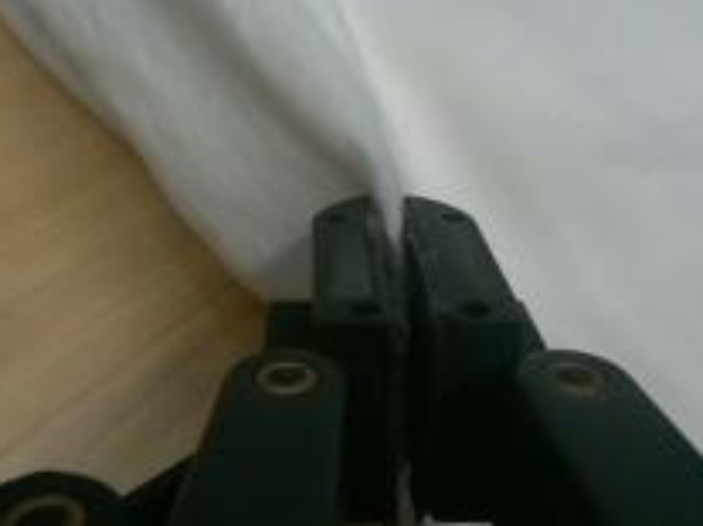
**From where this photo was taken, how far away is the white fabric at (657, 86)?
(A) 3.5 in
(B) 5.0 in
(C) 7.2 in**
C

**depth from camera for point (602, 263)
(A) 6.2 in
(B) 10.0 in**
A

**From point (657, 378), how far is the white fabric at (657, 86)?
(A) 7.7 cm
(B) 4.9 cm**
A

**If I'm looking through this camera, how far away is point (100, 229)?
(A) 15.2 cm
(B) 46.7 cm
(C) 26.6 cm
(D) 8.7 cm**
A

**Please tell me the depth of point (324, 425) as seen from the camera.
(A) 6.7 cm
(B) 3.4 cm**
A

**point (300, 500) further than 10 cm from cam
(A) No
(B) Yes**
A

